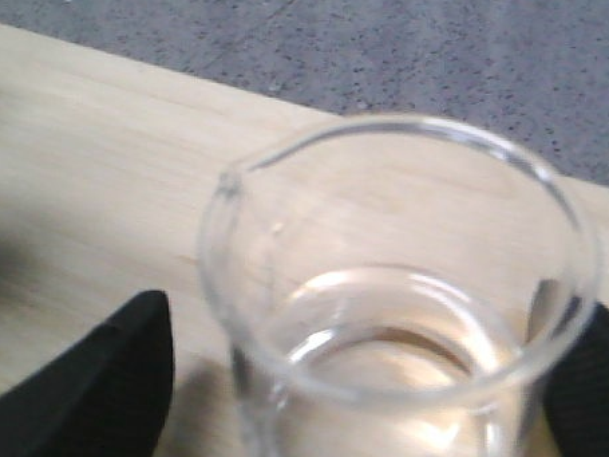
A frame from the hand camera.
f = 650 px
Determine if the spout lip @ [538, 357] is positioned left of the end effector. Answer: no
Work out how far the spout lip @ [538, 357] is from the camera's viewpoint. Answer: Looks like 4.4 inches.
